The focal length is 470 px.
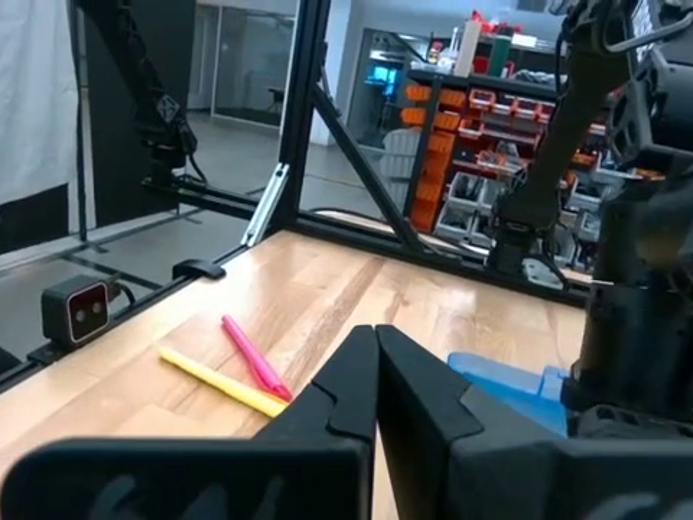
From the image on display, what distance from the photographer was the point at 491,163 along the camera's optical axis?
2142 mm

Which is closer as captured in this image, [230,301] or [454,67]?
[230,301]

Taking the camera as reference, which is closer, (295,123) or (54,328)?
(54,328)

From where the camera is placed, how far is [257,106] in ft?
15.25

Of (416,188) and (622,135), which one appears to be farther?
(416,188)

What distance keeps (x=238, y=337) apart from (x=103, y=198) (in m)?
2.34

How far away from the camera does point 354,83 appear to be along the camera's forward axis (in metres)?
4.75

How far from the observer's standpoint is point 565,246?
6.826 feet

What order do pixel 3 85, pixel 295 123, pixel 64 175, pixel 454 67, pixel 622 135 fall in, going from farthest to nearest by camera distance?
pixel 454 67
pixel 64 175
pixel 3 85
pixel 295 123
pixel 622 135

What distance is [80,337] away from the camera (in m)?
0.37

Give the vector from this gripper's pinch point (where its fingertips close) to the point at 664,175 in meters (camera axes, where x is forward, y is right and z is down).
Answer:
(0.136, 0.157, -0.062)

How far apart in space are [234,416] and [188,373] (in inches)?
2.48

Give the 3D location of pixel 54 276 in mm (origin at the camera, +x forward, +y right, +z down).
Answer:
(1972, -1273, 73)

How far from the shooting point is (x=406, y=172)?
95.00 inches

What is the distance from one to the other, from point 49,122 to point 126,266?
712 mm

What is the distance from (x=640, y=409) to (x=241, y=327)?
0.33m

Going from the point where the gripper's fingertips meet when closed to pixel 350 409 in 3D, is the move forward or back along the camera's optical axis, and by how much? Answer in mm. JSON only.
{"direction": "back", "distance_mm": 44}

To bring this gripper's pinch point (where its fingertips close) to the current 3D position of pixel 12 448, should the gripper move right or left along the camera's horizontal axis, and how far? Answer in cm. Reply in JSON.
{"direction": "left", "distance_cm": 21.1}

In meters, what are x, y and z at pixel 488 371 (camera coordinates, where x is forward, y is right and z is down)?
(0.433, 0.130, 0.103)

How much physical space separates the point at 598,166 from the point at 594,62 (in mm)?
1617

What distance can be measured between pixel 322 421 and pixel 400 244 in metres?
0.68

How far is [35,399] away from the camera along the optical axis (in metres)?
0.32

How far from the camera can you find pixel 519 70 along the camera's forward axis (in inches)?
87.32

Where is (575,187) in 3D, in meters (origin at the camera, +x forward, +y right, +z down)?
(1.959, 0.939, -0.300)

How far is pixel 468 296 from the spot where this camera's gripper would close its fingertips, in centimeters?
55.0

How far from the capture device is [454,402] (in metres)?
0.07

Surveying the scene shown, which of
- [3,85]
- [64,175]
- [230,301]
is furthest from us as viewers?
[64,175]
